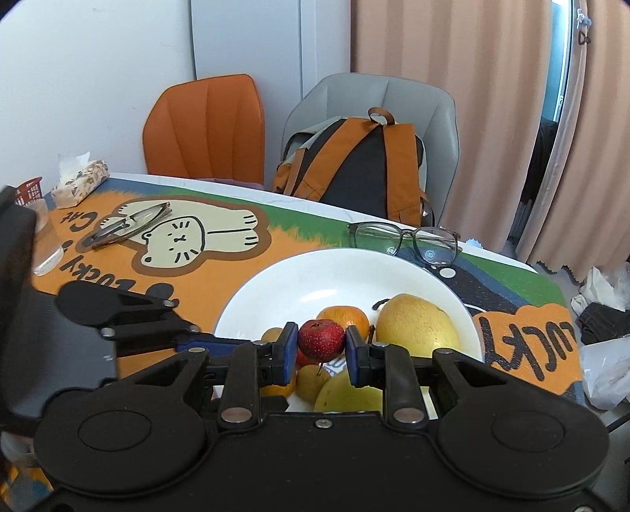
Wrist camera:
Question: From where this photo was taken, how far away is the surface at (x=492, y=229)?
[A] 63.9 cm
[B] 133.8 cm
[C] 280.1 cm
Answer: [B] 133.8 cm

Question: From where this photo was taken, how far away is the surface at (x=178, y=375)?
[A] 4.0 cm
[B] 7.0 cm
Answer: [B] 7.0 cm

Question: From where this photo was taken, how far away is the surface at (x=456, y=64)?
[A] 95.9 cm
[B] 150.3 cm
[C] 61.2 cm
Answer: [A] 95.9 cm

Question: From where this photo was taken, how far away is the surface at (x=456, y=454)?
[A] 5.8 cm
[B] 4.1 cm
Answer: [B] 4.1 cm

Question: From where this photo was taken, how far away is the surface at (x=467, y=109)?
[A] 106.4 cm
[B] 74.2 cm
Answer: [A] 106.4 cm

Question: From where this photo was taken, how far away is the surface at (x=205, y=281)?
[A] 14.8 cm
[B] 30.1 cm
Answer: [B] 30.1 cm

